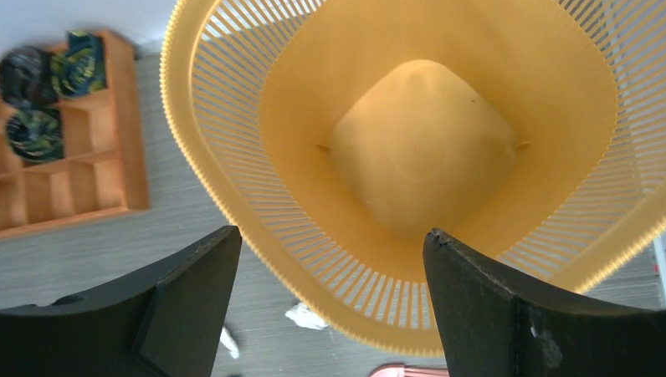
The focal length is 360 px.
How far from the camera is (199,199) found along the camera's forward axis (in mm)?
519

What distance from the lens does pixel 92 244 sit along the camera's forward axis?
55.2cm

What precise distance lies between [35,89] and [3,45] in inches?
3.53

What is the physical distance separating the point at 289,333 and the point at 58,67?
1.628 ft

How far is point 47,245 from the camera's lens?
0.570 meters

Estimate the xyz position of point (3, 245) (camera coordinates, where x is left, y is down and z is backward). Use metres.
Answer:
(0.539, 0.093, -0.588)

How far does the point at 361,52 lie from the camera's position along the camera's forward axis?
39.0 cm

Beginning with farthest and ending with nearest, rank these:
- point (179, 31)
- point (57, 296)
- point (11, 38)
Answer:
1. point (57, 296)
2. point (11, 38)
3. point (179, 31)

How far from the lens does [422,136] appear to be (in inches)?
18.00

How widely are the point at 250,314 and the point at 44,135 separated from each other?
1.261ft

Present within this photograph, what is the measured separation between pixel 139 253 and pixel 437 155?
17.60 inches

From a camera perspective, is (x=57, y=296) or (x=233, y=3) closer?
(x=233, y=3)

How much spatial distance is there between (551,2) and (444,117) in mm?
199

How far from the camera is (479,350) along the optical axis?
0.091m

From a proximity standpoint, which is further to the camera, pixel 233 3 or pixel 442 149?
pixel 442 149

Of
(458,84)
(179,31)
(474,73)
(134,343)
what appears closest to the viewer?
(134,343)

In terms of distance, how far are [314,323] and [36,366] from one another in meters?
0.433

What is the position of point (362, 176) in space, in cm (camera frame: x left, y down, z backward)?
(-3.8, -1.5, -47.0)

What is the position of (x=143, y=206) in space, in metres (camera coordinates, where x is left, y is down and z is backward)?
(0.274, 0.027, -0.521)

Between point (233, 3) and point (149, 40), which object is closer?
point (233, 3)

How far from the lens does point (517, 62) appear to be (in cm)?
33.2

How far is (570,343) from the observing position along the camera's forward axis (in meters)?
0.056

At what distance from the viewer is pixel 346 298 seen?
189 mm
